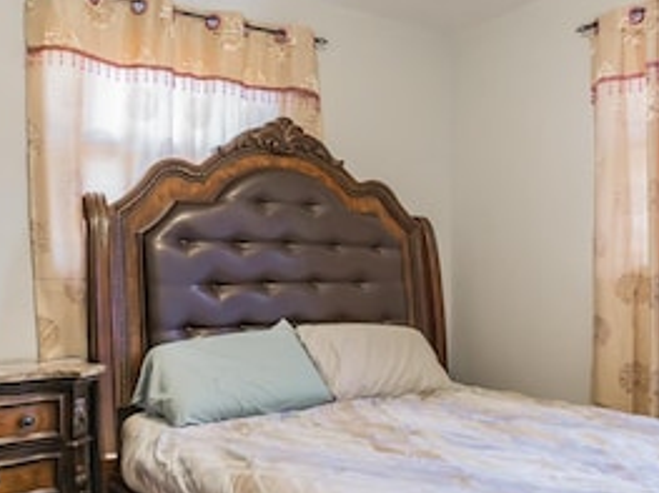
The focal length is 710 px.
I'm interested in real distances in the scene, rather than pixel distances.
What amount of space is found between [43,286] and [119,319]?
305mm

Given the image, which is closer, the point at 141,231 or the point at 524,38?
the point at 141,231

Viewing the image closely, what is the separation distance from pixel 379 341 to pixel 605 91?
1.46 meters

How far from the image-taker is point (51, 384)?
2.46 meters

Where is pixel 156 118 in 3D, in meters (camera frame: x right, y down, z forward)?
(-0.72, -0.54, 3.13)

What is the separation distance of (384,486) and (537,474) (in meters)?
0.40

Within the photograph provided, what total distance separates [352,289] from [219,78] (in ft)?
3.65

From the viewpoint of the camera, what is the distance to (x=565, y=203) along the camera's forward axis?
3.30 metres

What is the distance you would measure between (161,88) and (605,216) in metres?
1.97

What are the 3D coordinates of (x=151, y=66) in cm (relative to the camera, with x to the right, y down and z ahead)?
(-72, -75, 309)

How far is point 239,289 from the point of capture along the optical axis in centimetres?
307

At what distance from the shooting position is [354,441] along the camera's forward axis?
2.16m

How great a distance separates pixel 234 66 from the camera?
3276 millimetres

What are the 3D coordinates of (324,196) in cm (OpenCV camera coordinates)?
(-1, -23, 335)

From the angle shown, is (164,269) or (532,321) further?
(532,321)

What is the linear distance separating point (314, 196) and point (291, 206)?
0.13 m

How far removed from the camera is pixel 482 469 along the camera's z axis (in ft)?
5.86

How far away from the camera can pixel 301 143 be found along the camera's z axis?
3.34 meters

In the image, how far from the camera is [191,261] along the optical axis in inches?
117

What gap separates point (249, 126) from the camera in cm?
334

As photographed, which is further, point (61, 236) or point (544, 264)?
point (544, 264)
